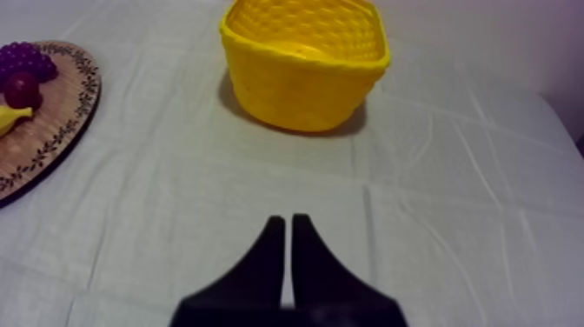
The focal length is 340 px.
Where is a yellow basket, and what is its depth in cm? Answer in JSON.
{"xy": [317, 58], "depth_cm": 29.1}
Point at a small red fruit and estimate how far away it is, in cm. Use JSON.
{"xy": [21, 86], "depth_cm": 28.0}
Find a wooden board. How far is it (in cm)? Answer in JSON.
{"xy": [37, 144], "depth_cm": 27.5}
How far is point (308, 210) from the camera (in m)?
0.31
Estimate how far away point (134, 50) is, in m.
0.42
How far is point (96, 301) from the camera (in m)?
0.21
